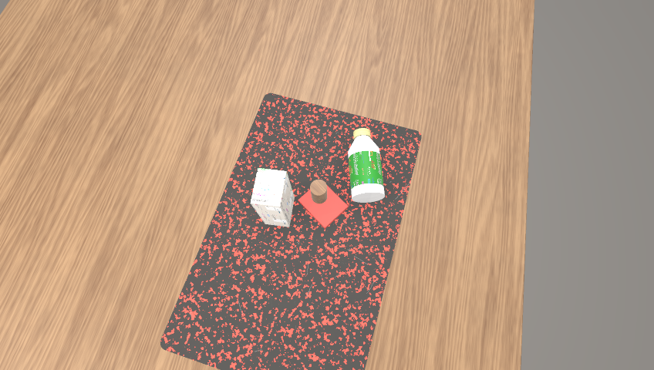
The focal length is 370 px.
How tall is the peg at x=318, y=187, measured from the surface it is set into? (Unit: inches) 1.8 inches
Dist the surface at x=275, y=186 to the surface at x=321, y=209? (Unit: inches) 5.0 inches
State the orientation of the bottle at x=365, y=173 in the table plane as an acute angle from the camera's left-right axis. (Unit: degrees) 87 deg
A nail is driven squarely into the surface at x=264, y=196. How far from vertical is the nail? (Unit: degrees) 0 deg
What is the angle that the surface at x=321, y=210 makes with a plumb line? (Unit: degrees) 90 deg
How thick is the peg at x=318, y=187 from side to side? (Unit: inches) 1.1 inches
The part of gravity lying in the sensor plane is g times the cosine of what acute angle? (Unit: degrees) 70 deg
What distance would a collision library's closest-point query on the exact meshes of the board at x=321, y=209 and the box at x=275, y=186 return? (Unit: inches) 0.3 inches
